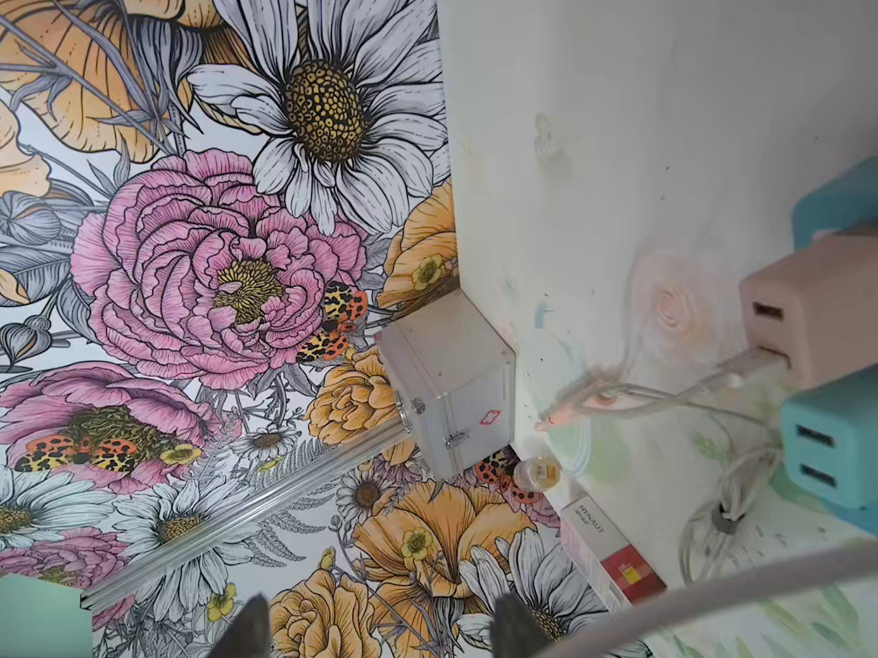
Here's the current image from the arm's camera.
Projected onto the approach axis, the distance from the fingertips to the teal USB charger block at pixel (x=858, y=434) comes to 65 millimeters.
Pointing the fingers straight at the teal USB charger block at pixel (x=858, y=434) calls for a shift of 169 millimeters to the right and 1 millimeter up.
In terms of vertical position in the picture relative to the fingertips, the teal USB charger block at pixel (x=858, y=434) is further up.
